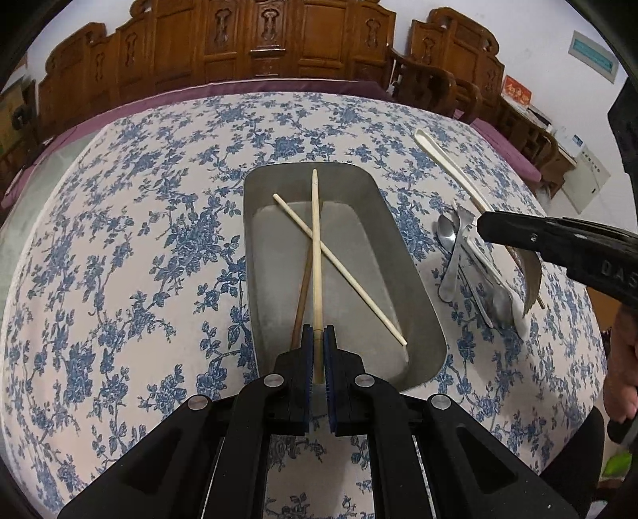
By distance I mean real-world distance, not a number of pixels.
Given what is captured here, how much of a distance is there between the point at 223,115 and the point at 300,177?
0.298 metres

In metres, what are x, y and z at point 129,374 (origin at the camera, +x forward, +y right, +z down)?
(0.149, -0.162, 0.087)

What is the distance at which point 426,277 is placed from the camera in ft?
0.781

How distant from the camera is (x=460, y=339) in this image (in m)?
0.206

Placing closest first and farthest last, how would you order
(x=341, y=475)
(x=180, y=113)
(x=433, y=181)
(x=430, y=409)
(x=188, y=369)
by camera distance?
1. (x=430, y=409)
2. (x=341, y=475)
3. (x=188, y=369)
4. (x=433, y=181)
5. (x=180, y=113)

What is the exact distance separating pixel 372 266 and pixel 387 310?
47 mm

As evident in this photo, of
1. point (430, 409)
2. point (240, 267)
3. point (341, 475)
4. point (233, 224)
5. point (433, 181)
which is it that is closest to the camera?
point (430, 409)

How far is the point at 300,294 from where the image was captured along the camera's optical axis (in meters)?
0.208

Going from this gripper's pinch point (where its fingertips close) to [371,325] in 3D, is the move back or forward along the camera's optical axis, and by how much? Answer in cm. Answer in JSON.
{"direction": "forward", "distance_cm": 7.3}

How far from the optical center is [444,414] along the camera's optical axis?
5.9 centimetres

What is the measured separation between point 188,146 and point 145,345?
306mm

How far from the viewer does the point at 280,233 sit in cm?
23.9

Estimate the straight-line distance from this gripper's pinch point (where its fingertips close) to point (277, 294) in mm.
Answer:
85

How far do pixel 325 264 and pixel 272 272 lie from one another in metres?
0.049

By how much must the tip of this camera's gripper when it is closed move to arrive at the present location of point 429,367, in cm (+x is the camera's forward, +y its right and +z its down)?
(2.9, 8.2, 3.6)

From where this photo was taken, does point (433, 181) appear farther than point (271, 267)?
Yes

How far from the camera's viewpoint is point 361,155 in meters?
0.341

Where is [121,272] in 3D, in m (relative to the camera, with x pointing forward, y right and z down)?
(0.195, -0.206, 0.001)

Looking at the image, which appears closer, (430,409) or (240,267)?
(430,409)

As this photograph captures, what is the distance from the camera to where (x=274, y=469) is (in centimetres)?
13.4

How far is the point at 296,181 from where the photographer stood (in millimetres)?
238

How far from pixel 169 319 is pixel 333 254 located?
0.163 m

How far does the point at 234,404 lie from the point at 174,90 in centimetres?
127.4

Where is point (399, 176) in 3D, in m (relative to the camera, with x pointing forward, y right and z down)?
(0.326, 0.118, -0.139)

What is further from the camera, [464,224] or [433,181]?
[433,181]

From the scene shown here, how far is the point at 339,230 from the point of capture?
252mm

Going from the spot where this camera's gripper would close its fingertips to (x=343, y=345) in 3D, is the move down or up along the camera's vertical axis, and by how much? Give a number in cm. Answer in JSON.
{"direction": "down", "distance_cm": 2.5}
